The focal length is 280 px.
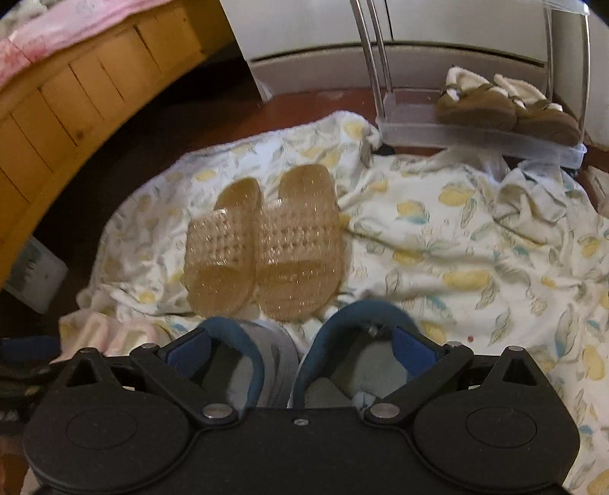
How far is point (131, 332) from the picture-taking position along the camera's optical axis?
302 millimetres

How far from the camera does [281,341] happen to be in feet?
0.789

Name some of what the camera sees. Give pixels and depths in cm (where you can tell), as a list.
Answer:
- clear shoe rack (419, 122)
- lemon-print cloth (457, 244): 28.0 cm

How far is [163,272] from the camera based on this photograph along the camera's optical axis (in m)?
0.380

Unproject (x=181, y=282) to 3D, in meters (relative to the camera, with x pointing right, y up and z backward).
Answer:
(-0.164, -0.024, -0.357)

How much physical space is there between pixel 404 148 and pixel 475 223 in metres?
0.181

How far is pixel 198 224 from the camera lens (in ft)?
1.096

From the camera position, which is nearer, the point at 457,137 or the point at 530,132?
the point at 530,132

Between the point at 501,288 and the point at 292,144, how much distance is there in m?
0.409

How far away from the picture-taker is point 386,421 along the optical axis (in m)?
0.053

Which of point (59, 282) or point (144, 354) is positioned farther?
point (59, 282)

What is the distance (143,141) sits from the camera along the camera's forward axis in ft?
2.468

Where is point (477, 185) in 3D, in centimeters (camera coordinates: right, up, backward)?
(22.4, 10.3, -31.2)

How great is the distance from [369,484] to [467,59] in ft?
2.148

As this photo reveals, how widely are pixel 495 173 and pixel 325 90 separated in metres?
0.471

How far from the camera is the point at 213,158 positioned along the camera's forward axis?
52.9 centimetres

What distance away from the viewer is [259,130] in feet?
1.860

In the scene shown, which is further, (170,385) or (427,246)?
(427,246)
